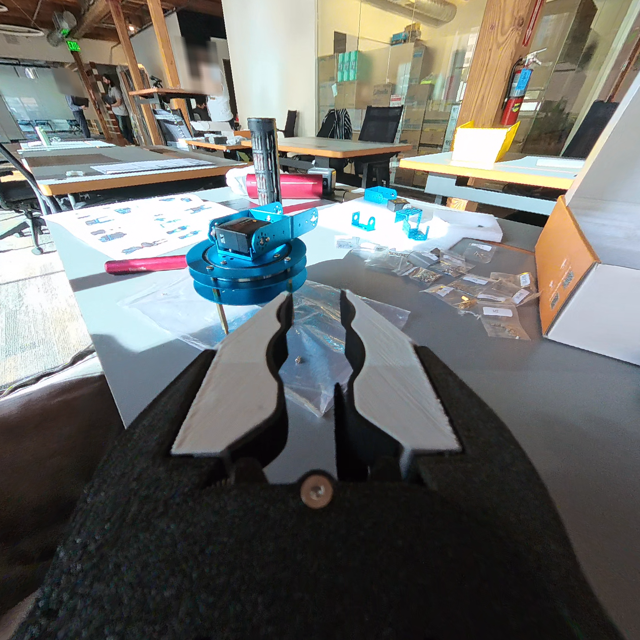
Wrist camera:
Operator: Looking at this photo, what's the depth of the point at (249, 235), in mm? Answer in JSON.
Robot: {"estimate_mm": 244}
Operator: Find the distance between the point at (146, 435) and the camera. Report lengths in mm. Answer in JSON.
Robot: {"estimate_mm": 66}
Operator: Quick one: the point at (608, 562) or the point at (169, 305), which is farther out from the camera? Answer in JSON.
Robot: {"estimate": "point at (169, 305)"}
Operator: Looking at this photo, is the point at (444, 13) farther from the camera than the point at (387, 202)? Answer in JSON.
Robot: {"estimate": true}
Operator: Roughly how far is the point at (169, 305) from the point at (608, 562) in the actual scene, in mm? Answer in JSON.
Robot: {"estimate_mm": 409}
